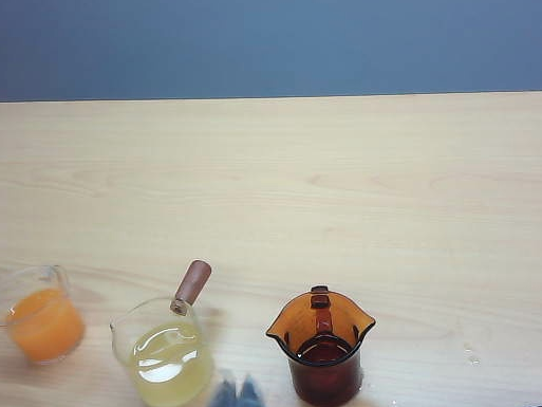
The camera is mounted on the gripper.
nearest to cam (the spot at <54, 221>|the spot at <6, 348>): The spot at <6, 348>.
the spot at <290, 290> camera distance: 0.423 meters.
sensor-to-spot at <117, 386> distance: 0.377 meters.
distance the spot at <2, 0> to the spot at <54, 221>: 0.367 meters.
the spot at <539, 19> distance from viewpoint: 0.553 meters.
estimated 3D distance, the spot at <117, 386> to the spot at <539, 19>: 0.585 meters.
